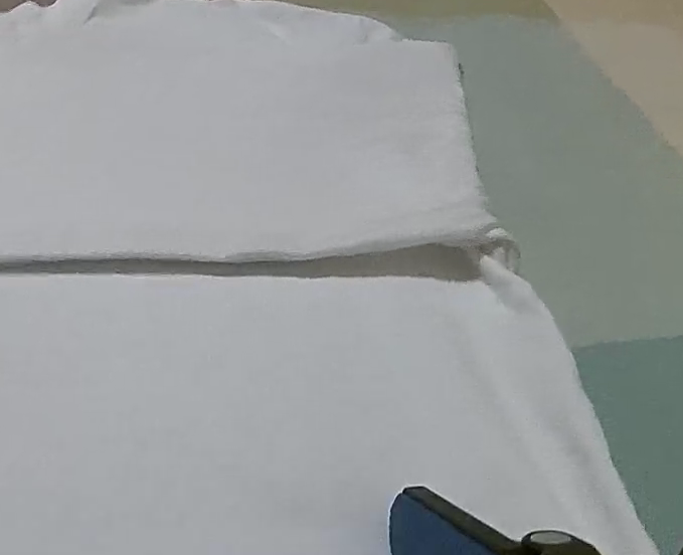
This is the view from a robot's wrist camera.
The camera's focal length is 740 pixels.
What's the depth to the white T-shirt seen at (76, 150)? ~9.6 inches
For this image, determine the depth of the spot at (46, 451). ~6.1 inches
